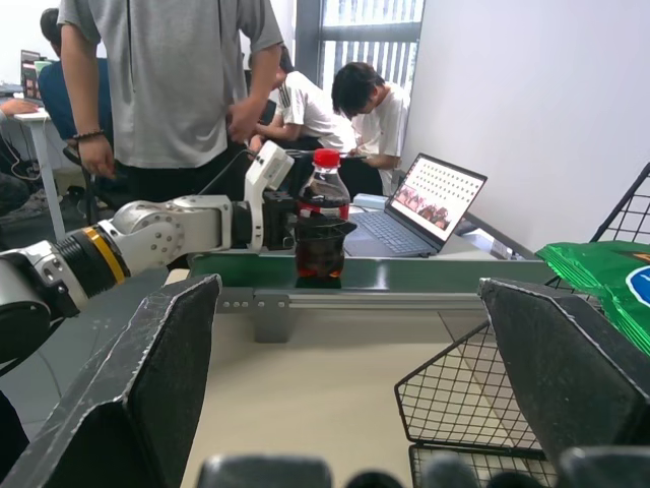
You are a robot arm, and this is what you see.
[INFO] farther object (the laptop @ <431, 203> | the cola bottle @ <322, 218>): The laptop.
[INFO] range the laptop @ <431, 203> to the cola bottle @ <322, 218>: 73 cm.
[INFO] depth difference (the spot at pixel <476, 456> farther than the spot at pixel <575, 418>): 28 cm.
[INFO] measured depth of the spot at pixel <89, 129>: 101 cm.
